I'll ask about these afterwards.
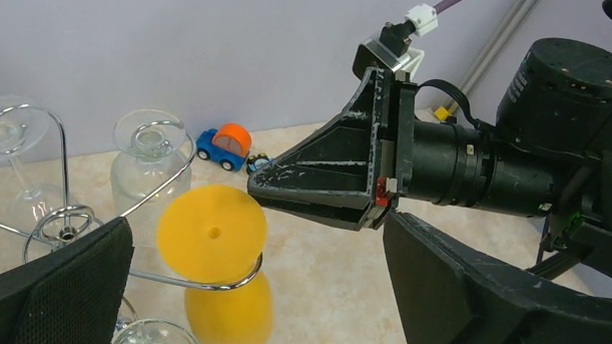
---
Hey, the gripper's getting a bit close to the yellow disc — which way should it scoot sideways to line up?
left
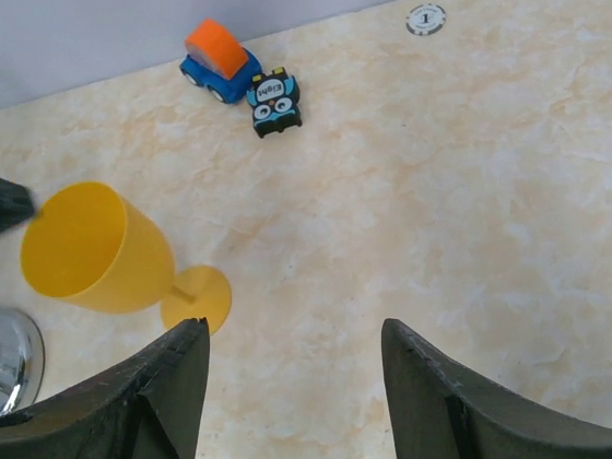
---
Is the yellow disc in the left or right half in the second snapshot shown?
left
